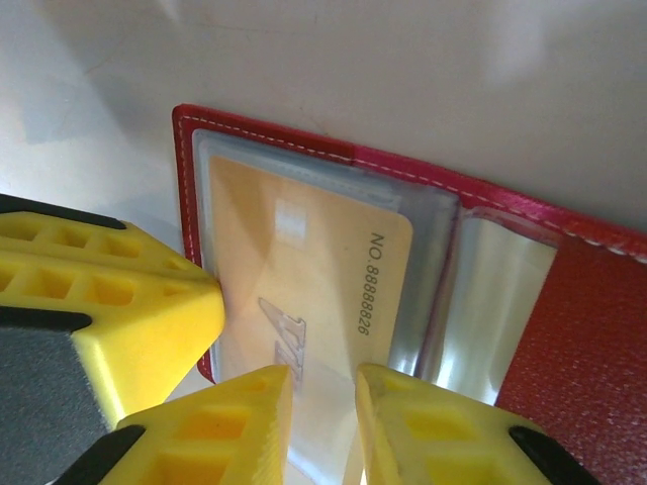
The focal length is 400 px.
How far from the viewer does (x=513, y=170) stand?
0.224 feet

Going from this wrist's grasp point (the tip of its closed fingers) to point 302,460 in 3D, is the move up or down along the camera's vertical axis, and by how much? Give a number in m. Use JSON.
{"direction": "down", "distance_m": 0.033}

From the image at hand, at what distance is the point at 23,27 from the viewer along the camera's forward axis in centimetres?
17.3

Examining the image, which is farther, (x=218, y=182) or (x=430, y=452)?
(x=218, y=182)

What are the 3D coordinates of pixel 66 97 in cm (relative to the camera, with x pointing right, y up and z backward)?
(-11.1, 6.3, -17.1)

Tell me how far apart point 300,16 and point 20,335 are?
85 millimetres

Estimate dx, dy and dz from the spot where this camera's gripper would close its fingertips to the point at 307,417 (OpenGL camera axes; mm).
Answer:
(-5, -16, -17)

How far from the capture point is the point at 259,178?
0.093 meters

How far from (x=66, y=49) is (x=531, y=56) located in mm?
171

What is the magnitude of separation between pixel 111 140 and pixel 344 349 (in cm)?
12.8

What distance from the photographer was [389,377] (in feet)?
0.268

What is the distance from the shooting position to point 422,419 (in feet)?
0.233

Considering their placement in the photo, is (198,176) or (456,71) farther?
(198,176)

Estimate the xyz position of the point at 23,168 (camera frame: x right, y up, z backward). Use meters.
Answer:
(-0.182, 0.045, -0.240)

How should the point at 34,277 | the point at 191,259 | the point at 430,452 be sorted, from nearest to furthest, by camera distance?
1. the point at 430,452
2. the point at 34,277
3. the point at 191,259

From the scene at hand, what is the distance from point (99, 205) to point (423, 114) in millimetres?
167

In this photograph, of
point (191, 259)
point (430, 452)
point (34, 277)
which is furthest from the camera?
point (191, 259)

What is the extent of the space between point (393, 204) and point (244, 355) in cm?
7.4

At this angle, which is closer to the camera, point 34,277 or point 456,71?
point 456,71

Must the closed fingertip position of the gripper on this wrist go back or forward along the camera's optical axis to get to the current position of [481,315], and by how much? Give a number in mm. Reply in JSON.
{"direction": "back", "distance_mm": 20}

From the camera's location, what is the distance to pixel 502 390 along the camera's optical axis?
77 millimetres

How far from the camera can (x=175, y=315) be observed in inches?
3.73

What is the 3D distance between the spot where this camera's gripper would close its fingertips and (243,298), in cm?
3.4

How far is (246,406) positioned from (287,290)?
0.034 metres

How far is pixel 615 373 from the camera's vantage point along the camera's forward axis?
2.49 inches

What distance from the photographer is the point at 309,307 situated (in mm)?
96

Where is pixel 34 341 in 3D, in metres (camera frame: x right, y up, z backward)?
(-0.055, -0.019, -0.076)
